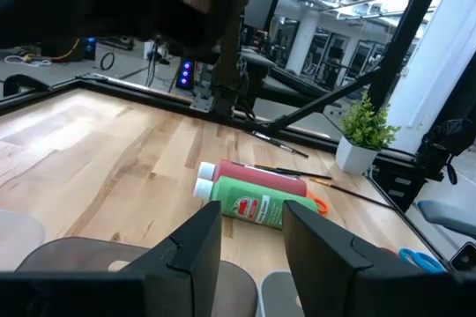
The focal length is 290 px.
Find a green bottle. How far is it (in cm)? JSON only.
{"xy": [252, 202], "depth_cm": 36.2}
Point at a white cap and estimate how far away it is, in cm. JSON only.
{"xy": [203, 187], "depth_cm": 37.3}
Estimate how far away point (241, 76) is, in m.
0.700
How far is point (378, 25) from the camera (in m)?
4.063
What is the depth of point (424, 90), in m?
3.353
